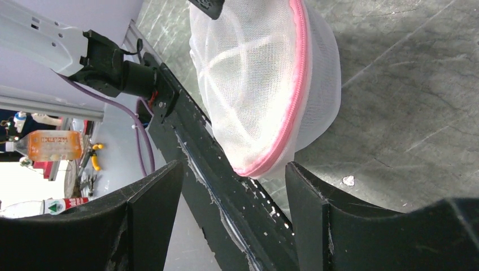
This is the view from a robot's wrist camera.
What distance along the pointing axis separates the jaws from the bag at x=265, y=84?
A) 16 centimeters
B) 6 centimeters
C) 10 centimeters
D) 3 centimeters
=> D) 3 centimeters
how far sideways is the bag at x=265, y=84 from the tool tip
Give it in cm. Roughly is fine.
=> right: 2 centimeters
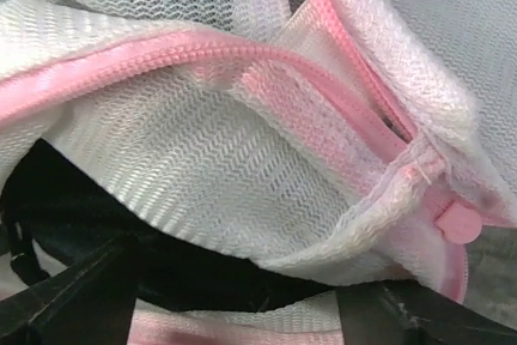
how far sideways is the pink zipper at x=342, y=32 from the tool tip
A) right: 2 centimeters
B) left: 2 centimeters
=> A) right: 2 centimeters
